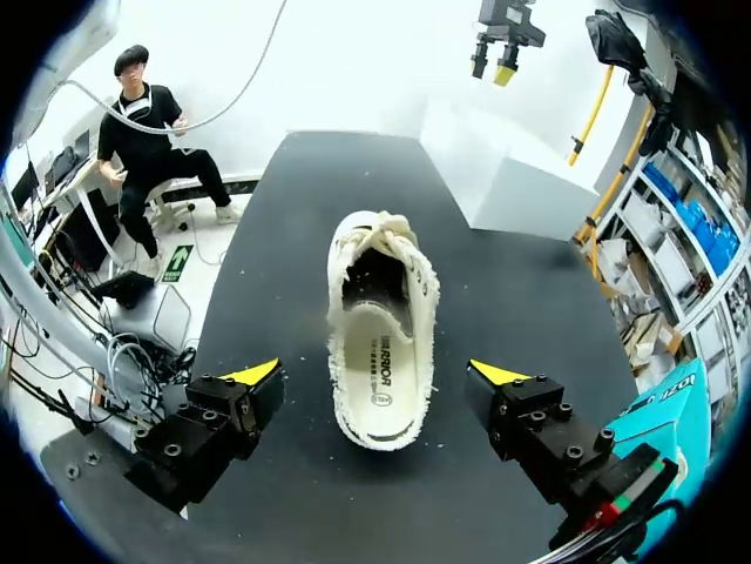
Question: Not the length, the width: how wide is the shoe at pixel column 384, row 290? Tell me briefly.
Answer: The shoe at pixel column 384, row 290 measures 0.076 meters across.

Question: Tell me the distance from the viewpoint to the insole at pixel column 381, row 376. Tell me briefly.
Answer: The insole at pixel column 381, row 376 appears at a camera distance of 0.197 meters.

